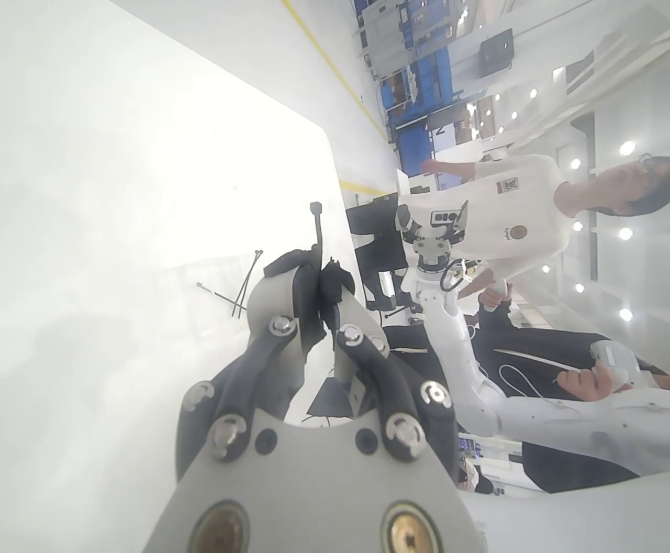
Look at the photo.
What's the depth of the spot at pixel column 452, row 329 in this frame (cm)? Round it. 54 centimetres
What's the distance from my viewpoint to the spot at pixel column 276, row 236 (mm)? 434 millimetres
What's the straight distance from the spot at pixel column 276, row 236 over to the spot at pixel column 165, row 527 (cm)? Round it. 41 centimetres
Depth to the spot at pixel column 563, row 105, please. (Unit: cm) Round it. 417 centimetres
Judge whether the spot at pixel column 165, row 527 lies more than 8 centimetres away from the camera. no
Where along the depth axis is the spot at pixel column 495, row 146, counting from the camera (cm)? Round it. 509 centimetres
